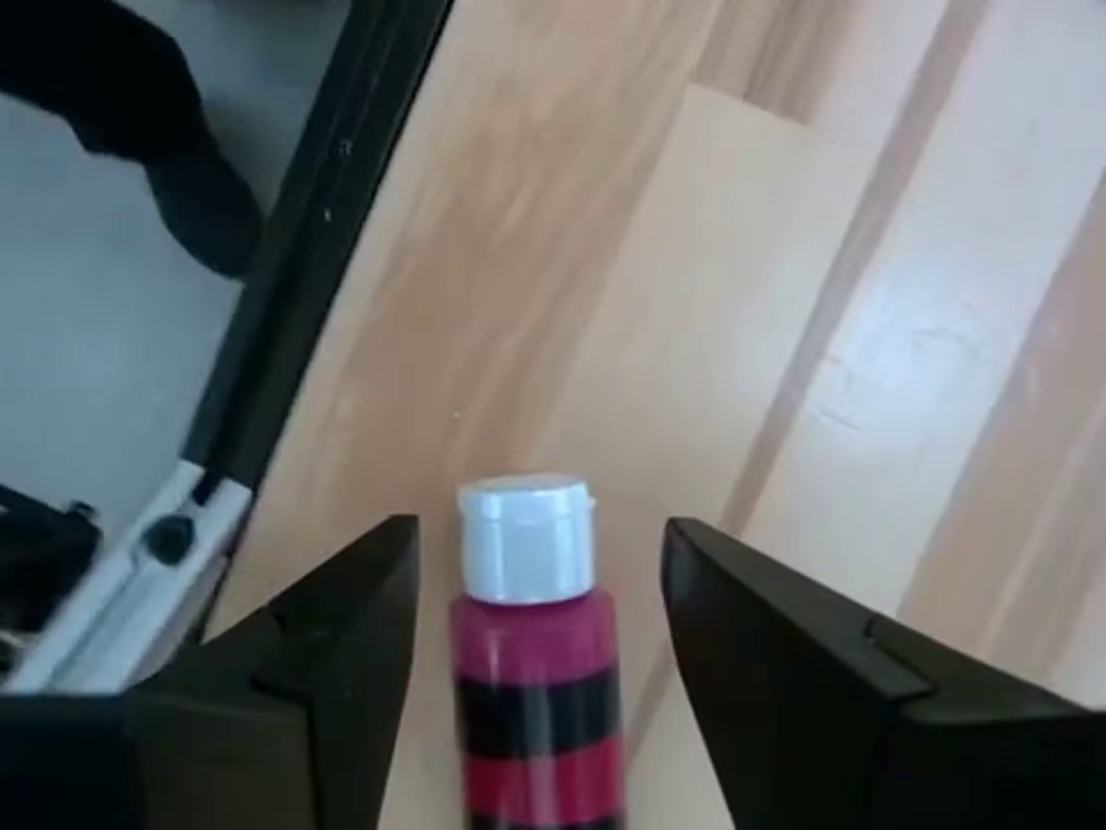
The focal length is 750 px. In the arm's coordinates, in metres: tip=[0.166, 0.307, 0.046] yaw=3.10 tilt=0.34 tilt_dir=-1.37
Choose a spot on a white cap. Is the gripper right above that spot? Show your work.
White cap: pixel (526, 510)
Going straight down, the gripper lands at: (543, 517)
Gap right in the picture ~ -0.003 m
Gap up in the picture ~ 0.001 m
Picture right, in the arm's axes = (cos(yaw), sin(yaw)) = (cos(3.10), sin(3.10)) = (-0.999, 0.042)
Picture up, in the arm's axes = (-sin(yaw), cos(yaw)) = (-0.042, -0.999)
Move = gap right * picture right + gap up * picture up = -0.003 * (-0.999, 0.042) + 0.001 * (-0.042, -0.999) = (0.003, -0.001) m
New position = tip + move = (0.166, 0.307) + (0.003, -0.001) = (0.169, 0.306) m
Distance to move = sqrt(0.003**2 + (-0.001)**2) = 0.003 m
Lined up (within 0.02 m)? 0.003 < 0.02, so yes
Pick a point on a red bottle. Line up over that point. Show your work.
Red bottle: pixel (531, 612)
Going straight down, the gripper lands at: (543, 517)
Gap right in the picture ~ -0.002 m
Gap up in the picture ~ -0.017 m
Picture right, in the arm's axes = (cos(yaw), sin(yaw)) = (cos(3.10), sin(3.10)) = (-0.999, 0.042)
Picture up, in the arm's axes = (-sin(yaw), cos(yaw)) = (-0.042, -0.999)
Move = gap right * picture right + gap up * picture up = -0.002 * (-0.999, 0.042) + (-0.017) * (-0.042, -0.999) = (0.003, 0.017) m
New position = tip + move = (0.166, 0.307) + (0.003, 0.017) = (0.169, 0.324) m
Distance to move = sqrt(0.003**2 + 0.017**2) = 0.017 m
Lined up before moving (within 0.02 m)? 0.017 < 0.02, so yes
